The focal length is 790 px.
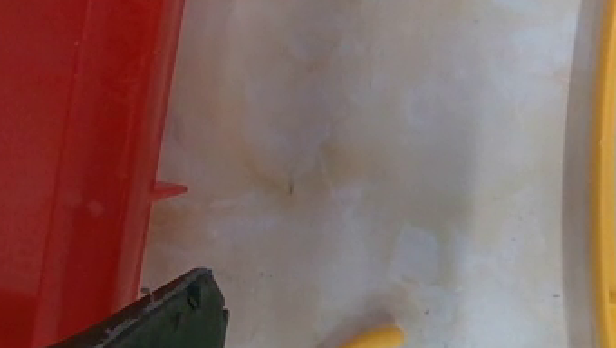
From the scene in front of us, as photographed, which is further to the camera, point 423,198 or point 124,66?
point 423,198

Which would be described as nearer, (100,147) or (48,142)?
(100,147)

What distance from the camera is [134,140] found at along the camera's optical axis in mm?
154

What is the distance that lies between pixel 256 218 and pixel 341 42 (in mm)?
55

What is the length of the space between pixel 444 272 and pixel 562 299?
3.5 cm

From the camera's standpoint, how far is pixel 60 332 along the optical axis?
156 millimetres

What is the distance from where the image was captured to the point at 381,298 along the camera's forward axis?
0.225 meters

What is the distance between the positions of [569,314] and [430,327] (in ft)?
0.134

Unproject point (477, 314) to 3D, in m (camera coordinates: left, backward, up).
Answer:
(-0.049, -0.221, -0.041)

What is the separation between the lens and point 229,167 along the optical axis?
229 millimetres

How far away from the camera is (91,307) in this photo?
0.156 m

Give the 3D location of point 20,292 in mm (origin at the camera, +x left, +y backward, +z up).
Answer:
(78, -233, -33)

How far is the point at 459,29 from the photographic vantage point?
0.719 ft

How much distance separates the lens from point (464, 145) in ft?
0.722

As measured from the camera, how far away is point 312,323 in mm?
227

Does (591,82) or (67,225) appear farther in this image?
(591,82)

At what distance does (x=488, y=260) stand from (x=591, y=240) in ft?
0.099
